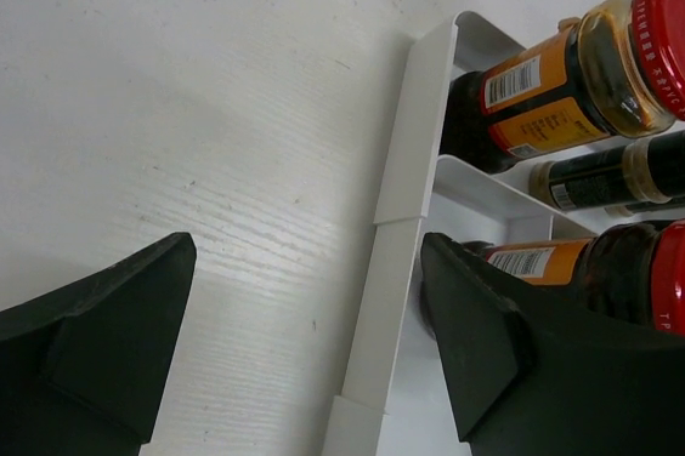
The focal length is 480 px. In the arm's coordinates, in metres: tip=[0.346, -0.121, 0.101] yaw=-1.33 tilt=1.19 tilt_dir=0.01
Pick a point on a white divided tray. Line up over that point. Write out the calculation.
White divided tray: pixel (412, 409)
Going straight down, the gripper lands at: (218, 265)
Error right in the image ≈ 0.111 m
Error up in the image ≈ -0.073 m
Image right, in the arm's axes = (cos(yaw), sin(yaw)) = (cos(-1.33), sin(-1.33)) = (0.238, -0.971)
Image up, in the arm's axes = (-sin(yaw), cos(yaw)) = (0.971, 0.238)
Move = error right · image right + error up · image up = 0.111 · (0.238, -0.971) + (-0.073) · (0.971, 0.238) = (-0.044, -0.125) m
New position = tip + move = (0.346, -0.121) + (-0.044, -0.125) = (0.302, -0.246) m
Distance to move = √((-0.044)² + (-0.125)²) = 0.133 m
Lined up before moving (within 0.02 m)? 0.133 ≥ 0.02, so no
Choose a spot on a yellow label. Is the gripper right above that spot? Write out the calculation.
Yellow label: pixel (555, 126)
Going straight down, the gripper lands at: (218, 265)
Error right in the image ≈ 0.140 m
Error up in the image ≈ 0.068 m
Image right, in the arm's axes = (cos(yaw), sin(yaw)) = (cos(-1.33), sin(-1.33)) = (0.238, -0.971)
Image up, in the arm's axes = (-sin(yaw), cos(yaw)) = (0.971, 0.238)
Move = error right · image right + error up · image up = 0.140 · (0.238, -0.971) + 0.068 · (0.971, 0.238) = (0.099, -0.120) m
New position = tip + move = (0.346, -0.121) + (0.099, -0.120) = (0.445, -0.241) m
Distance to move = √(0.099² + (-0.120)²) = 0.156 m
Lined up (within 0.02 m)? 0.156 ≥ 0.02, so no
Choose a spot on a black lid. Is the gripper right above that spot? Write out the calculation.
Black lid: pixel (683, 160)
Going straight down, the gripper lands at: (218, 265)
Error right in the image ≈ 0.218 m
Error up in the image ≈ 0.057 m
Image right, in the arm's axes = (cos(yaw), sin(yaw)) = (cos(-1.33), sin(-1.33)) = (0.238, -0.971)
Image up, in the arm's axes = (-sin(yaw), cos(yaw)) = (0.971, 0.238)
Move = error right · image right + error up · image up = 0.218 · (0.238, -0.971) + 0.057 · (0.971, 0.238) = (0.107, -0.198) m
New position = tip + move = (0.346, -0.121) + (0.107, -0.198) = (0.453, -0.319) m
Distance to move = √(0.107² + (-0.198)²) = 0.225 m
Lined up (within 0.02 m)? 0.225 ≥ 0.02, so no
